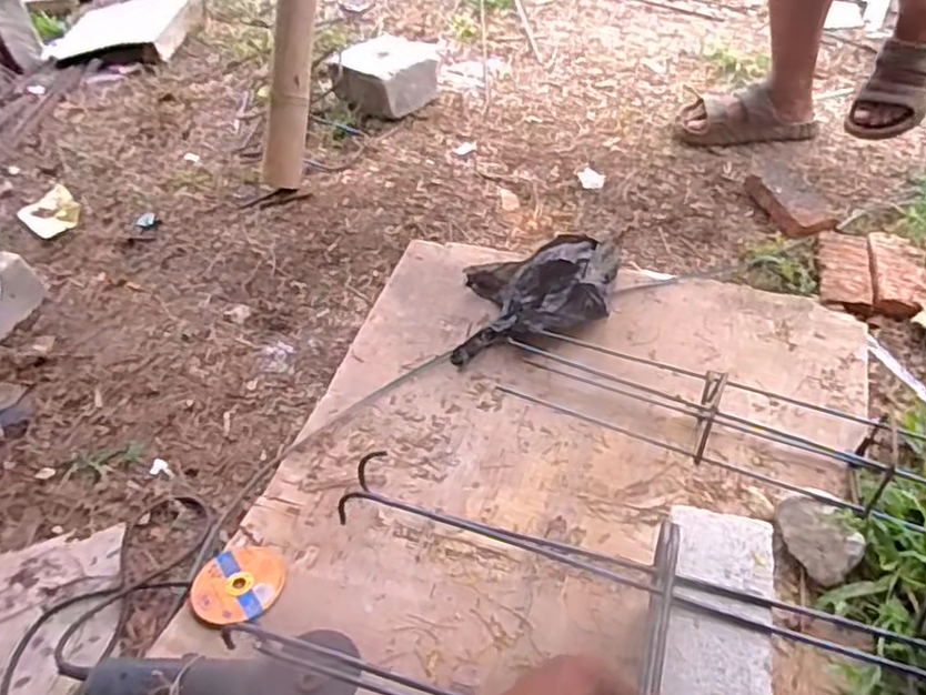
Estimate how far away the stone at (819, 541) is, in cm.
85.5
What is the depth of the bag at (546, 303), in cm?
113.3
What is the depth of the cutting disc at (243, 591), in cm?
86.7
